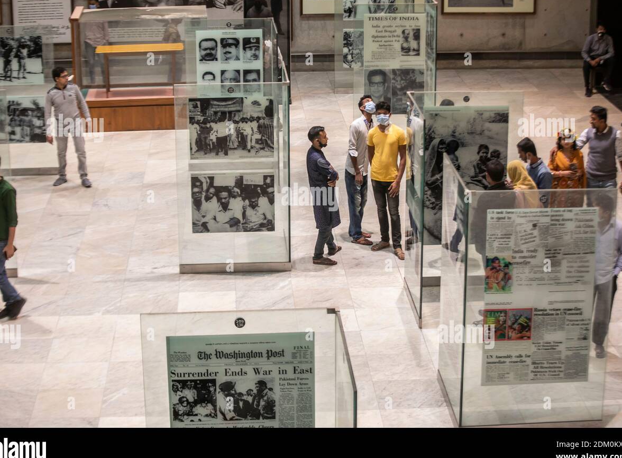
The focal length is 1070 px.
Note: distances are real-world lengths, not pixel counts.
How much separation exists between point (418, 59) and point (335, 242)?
4.89 metres

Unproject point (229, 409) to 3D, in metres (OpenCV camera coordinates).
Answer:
(-0.54, 1.19, 7.09)

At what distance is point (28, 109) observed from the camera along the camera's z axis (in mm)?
16218

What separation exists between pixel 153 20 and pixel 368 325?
9.37m

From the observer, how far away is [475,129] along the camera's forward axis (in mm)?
11589

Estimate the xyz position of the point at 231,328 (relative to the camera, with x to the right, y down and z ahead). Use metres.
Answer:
(-0.52, 0.65, 7.05)

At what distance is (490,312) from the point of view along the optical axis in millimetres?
8991

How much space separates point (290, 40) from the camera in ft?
70.5

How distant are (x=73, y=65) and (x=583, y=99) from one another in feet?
31.0

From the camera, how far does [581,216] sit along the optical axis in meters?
8.78

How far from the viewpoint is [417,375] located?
410 inches

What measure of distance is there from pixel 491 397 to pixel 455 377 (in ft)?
1.31

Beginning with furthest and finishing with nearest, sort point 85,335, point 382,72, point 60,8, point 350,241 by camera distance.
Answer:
point 60,8 → point 382,72 → point 350,241 → point 85,335

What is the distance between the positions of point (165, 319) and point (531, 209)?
3288 millimetres

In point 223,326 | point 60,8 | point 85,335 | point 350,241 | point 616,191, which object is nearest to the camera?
point 223,326

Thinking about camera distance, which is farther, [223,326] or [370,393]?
[370,393]

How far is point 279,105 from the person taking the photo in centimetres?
1258

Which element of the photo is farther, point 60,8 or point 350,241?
point 60,8

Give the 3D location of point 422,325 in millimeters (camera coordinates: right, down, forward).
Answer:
(1195, 1034, 11438)

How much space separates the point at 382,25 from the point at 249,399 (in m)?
11.3

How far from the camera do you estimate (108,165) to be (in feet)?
55.4

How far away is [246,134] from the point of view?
1248 cm

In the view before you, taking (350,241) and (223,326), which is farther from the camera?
(350,241)
